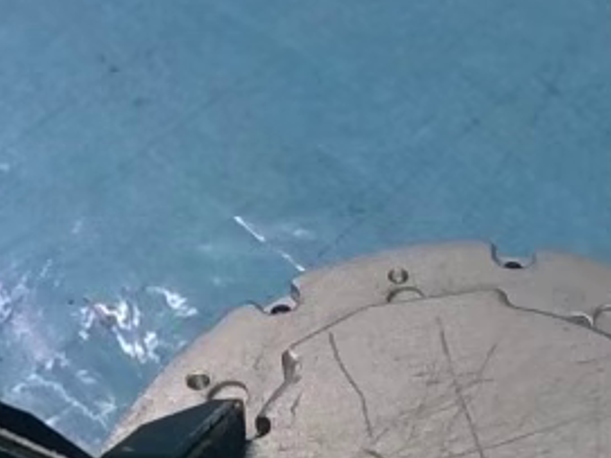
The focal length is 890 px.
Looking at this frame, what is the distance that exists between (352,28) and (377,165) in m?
0.052

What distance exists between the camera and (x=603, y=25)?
22.0 centimetres

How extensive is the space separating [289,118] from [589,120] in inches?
2.82

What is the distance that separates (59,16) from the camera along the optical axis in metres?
0.277

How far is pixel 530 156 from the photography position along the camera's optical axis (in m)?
0.198

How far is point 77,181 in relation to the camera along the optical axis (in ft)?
0.739

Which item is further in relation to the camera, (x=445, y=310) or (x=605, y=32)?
(x=605, y=32)

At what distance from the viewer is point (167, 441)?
8.8 centimetres

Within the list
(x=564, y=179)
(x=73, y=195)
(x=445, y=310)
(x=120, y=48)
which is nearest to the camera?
(x=445, y=310)

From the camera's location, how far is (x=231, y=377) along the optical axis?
10.9 cm

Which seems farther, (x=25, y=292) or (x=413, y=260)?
(x=25, y=292)

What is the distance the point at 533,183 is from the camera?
0.192 m

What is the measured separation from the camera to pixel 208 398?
10.7cm

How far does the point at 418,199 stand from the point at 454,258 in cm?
7.7

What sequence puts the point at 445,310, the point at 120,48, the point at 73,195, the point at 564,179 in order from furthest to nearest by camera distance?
the point at 120,48 → the point at 73,195 → the point at 564,179 → the point at 445,310

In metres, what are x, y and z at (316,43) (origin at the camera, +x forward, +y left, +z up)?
(0.240, -0.003, 0.048)

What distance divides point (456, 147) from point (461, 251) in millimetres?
88

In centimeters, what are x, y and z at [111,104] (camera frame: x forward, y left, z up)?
(24.3, 5.0, 3.2)

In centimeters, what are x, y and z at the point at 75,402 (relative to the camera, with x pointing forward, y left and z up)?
(18.2, 4.6, -3.5)

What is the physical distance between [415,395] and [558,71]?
136mm

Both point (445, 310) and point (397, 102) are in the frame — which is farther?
point (397, 102)

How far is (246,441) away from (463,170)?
11.4cm

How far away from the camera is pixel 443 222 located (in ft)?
0.624
